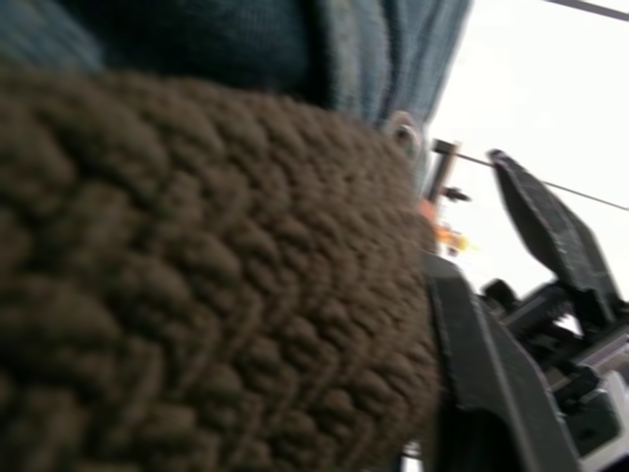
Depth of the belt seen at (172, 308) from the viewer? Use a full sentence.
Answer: From the lens, the belt seen at (172, 308) is about 51 millimetres away.
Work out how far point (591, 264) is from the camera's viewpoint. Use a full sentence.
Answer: From where the picture was taken, point (591, 264) is about 152 millimetres away.
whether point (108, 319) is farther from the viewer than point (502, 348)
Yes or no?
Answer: no
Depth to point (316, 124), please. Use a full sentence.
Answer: In camera coordinates, point (316, 124) has a depth of 61 millimetres.
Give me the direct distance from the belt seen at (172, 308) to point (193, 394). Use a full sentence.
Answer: A straight line from the belt seen at (172, 308) to point (193, 394) would be 9 millimetres long.
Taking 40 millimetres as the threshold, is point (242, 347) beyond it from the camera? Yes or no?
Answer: yes
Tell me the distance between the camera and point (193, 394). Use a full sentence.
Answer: The scene depth at point (193, 394) is 52 millimetres.
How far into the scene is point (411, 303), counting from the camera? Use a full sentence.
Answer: Looking through the camera, point (411, 303) is about 66 millimetres away.
